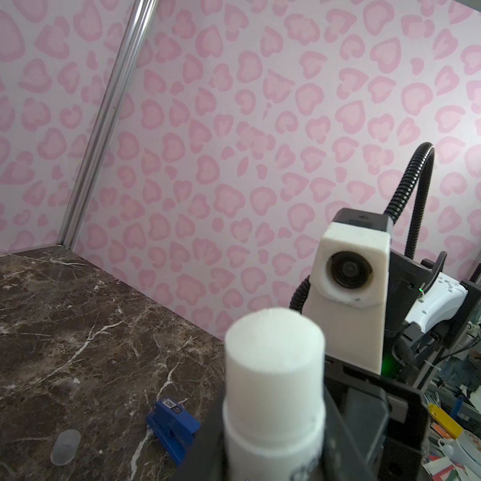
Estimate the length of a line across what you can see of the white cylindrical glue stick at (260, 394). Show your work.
True size ≈ 2.2 cm
Opposite edges: (225, 394), (322, 394)
Apparent size = 322 - 225 = 97 px
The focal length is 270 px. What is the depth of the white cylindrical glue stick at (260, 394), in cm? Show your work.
Distance = focal length · true size / apparent size = 270 · 2.2 / 97 = 6.1 cm
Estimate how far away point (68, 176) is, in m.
0.702
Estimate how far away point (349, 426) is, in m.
0.070
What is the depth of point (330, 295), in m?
0.140
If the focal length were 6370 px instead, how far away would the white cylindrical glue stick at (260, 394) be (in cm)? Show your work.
Distance = focal length · true size / apparent size = 6370 · 2.2 / 97 = 144.5 cm
